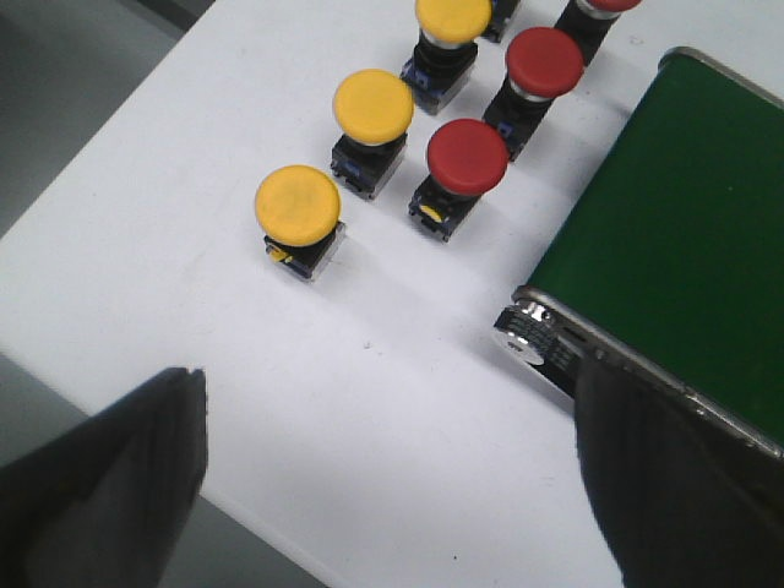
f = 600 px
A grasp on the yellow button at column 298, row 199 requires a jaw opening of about 37 mm.
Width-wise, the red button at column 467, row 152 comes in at 38 mm.
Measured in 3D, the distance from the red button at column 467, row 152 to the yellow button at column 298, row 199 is 82 mm.
